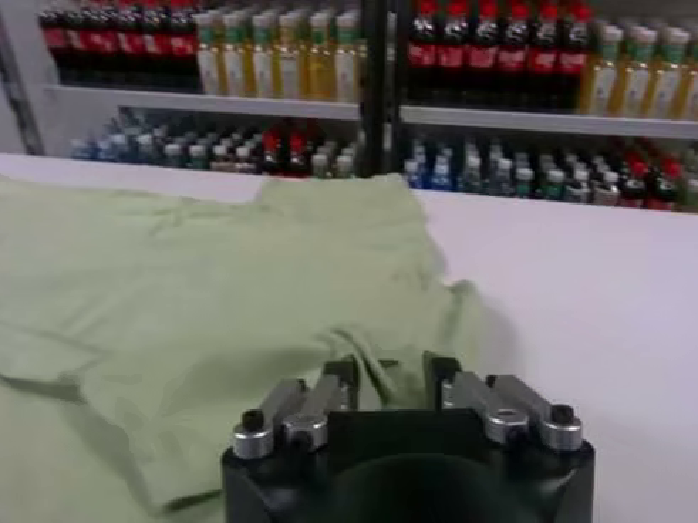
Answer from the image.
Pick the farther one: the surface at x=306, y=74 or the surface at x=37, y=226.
the surface at x=306, y=74
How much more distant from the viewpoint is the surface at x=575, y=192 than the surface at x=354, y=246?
0.768 m
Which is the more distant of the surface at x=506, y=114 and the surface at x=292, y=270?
the surface at x=506, y=114
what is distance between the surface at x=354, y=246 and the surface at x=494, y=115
0.876 m
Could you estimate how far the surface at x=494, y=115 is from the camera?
1.147 m
